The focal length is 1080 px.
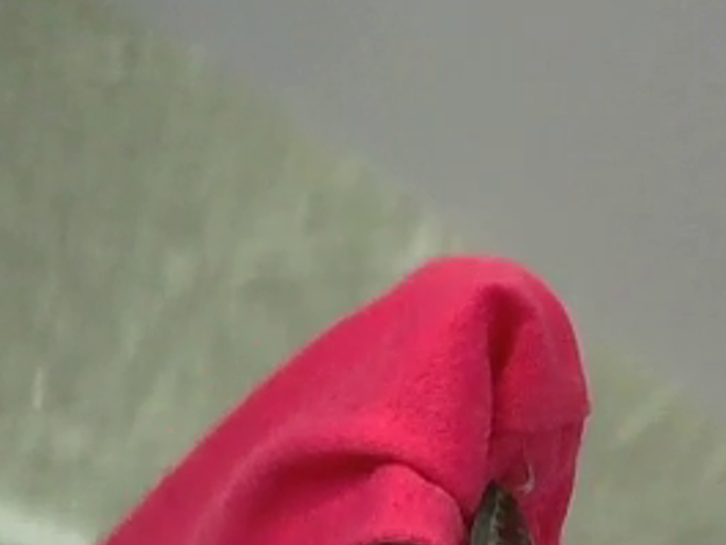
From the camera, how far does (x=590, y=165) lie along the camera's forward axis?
0.644 metres

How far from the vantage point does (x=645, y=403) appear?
2.313ft

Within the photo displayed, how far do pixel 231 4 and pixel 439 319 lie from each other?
69.9 cm

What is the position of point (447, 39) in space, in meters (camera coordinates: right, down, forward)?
(0.053, -0.141, 0.672)

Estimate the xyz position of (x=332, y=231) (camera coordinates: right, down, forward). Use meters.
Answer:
(-0.020, -0.028, 0.786)

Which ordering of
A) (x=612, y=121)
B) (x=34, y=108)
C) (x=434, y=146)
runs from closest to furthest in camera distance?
(x=612, y=121) < (x=434, y=146) < (x=34, y=108)

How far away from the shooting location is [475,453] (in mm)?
133

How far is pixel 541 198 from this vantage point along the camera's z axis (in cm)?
69.1

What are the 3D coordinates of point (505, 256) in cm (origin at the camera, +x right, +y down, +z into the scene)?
(9.9, -1.1, 74.6)

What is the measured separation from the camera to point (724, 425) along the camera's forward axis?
0.684 m

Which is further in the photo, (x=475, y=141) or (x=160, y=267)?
(x=160, y=267)

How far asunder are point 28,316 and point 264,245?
16.1 cm

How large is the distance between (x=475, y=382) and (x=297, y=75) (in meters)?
0.678

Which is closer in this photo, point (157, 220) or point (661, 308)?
point (661, 308)

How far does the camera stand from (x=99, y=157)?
0.817 metres

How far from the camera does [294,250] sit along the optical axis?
77.3 centimetres

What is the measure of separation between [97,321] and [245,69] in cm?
23.1

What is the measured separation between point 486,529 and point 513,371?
2.8 centimetres

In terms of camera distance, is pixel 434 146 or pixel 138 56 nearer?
pixel 434 146

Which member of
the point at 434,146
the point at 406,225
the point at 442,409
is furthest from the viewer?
the point at 406,225

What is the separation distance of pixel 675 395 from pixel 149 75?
47.1 centimetres

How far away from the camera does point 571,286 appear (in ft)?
2.352

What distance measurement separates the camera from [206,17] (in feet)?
2.739
